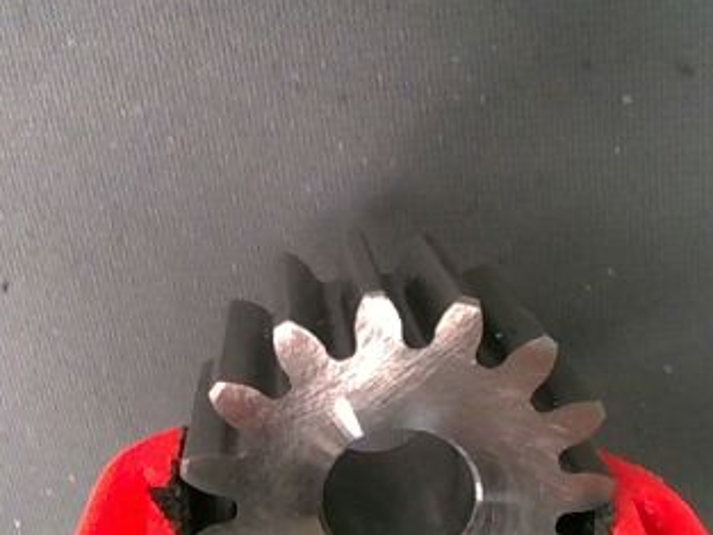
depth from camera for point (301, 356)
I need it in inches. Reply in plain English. Point (301, 356) is at a depth of 3.1 inches.
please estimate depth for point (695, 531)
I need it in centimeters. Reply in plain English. From where the picture was taken, point (695, 531) is about 8.1 centimeters away.
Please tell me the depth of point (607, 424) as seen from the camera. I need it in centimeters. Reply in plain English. The camera is separated from point (607, 424) by 13.4 centimeters.
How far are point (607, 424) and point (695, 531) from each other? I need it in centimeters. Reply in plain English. Going straight from point (607, 424) to point (695, 531) covers 5.3 centimeters.
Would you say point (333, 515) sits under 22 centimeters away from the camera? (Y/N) Y
